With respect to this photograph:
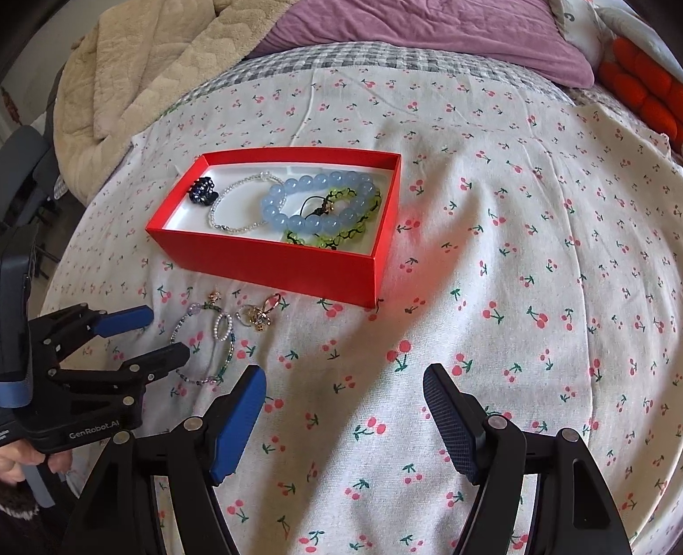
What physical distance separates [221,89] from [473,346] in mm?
497

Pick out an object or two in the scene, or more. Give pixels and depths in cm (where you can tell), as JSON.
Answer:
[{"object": "small pearl ring", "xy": [223, 327]}, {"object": "red box", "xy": [273, 261], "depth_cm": 15.9}, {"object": "green beaded bracelet", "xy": [226, 363]}, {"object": "beige blanket", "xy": [158, 62]}, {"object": "green bead bracelet", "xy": [357, 228]}, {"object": "blue bead bracelet", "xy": [317, 204]}]

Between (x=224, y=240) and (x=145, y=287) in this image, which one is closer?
(x=224, y=240)

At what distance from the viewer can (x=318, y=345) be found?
16.9 centimetres

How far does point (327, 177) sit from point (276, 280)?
82 mm

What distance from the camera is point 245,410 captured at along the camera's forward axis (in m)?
0.083

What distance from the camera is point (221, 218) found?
0.192m

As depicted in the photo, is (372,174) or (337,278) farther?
(372,174)

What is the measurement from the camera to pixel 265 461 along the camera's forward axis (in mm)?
136

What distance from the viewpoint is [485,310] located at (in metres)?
0.161

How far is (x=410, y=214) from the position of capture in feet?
0.691

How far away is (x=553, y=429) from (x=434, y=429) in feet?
0.271

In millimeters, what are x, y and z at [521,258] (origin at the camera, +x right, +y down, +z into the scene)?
(135, -17, 172)

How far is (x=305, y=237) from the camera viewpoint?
6.60 inches

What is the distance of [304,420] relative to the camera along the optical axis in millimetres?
149

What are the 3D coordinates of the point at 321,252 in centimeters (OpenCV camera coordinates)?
(-1.0, -1.3, 13.6)

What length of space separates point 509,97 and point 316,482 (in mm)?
440
